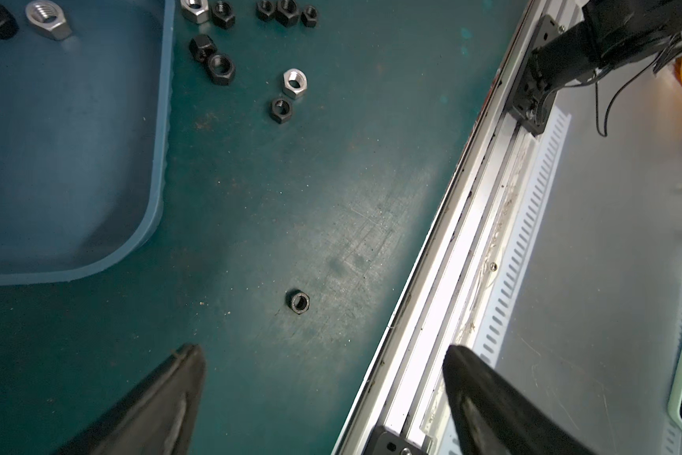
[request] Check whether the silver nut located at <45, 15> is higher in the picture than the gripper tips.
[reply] Yes
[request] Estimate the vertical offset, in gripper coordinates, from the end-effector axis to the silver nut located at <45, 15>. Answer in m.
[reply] Up 0.122 m
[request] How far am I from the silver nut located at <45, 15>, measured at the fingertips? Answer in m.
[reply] Approximately 0.317 m
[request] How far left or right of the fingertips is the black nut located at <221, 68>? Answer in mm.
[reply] Left 98 mm
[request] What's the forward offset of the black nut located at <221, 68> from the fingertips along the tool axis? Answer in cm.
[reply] Approximately 22.3 cm
